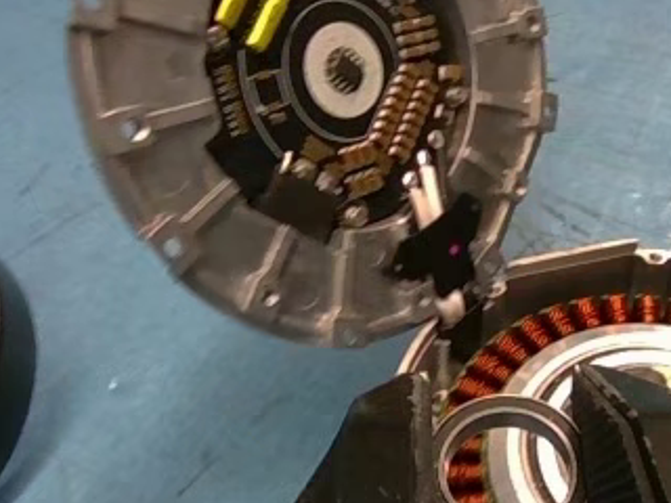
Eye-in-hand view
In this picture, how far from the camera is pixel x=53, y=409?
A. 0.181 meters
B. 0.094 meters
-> A
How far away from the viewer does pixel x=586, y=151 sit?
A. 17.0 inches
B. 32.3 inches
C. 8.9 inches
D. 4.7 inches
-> C
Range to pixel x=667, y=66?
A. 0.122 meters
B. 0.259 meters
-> B
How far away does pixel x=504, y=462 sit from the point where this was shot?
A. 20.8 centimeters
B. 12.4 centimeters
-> B
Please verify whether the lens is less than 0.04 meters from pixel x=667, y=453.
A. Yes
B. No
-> B
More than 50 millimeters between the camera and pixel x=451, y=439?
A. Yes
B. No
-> A
